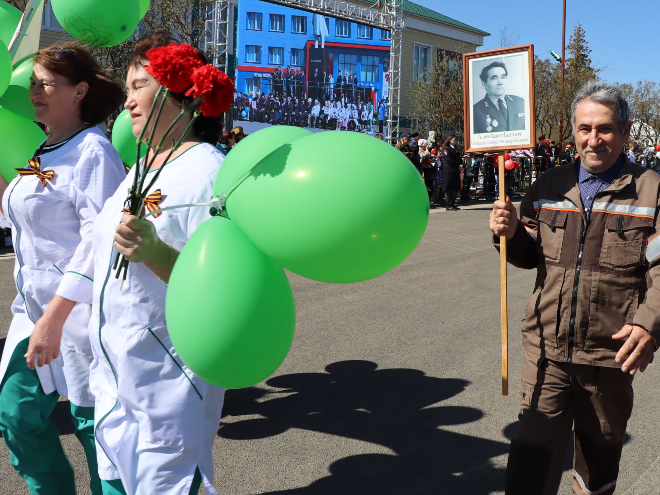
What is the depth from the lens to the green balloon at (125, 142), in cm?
301.6
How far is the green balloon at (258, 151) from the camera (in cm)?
178.3
